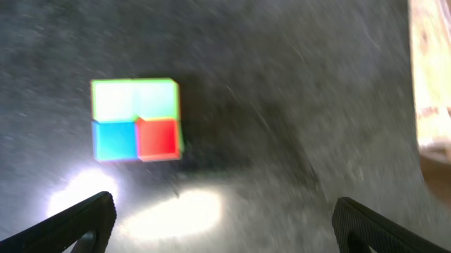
Looking down the gripper's axis, the fingertips are behind the cube at column 136, row 120 by 5 centimetres.
The alignment correction needed for the cube at column 136, row 120 in the gripper frame is 6 centimetres to the left and 1 centimetre up.
